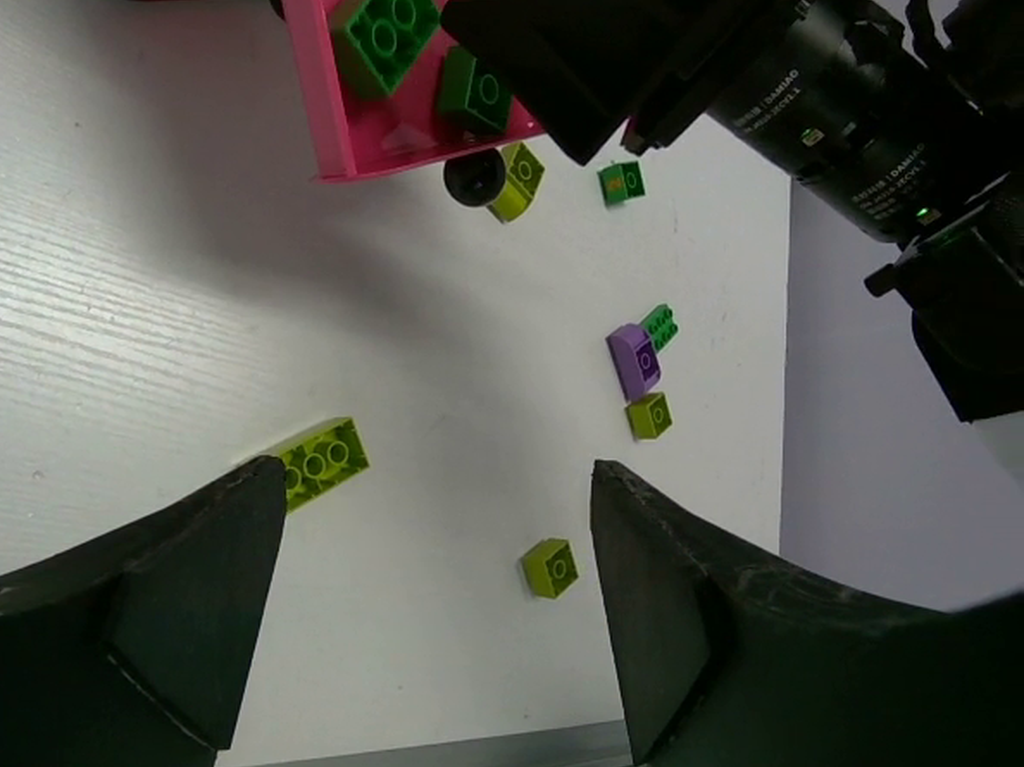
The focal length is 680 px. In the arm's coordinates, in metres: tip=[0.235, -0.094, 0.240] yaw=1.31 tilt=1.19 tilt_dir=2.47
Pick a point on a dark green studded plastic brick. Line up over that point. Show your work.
Dark green studded plastic brick: pixel (381, 24)
Going straight down, the gripper lands at: (102, 480)
Gap right in the picture ≈ 0.049 m
Gap up in the picture ≈ 0.181 m
Picture right, in the arm's axes = (cos(yaw), sin(yaw)) = (cos(1.31), sin(1.31)) = (0.258, 0.966)
Picture up, in the arm's axes = (-sin(yaw), cos(yaw)) = (-0.966, 0.258)
Move = gap right · picture right + gap up · picture up = 0.049 · (0.258, 0.966) + 0.181 · (-0.966, 0.258) = (-0.162, 0.094) m
Target = tip + move = (0.235, -0.094) + (-0.162, 0.094) = (0.073, 0.000) m
Length of the move = √((-0.162)² + 0.094²) = 0.187 m
Lined up before moving (within 0.02 m)? 0.187 ≥ 0.02, so no
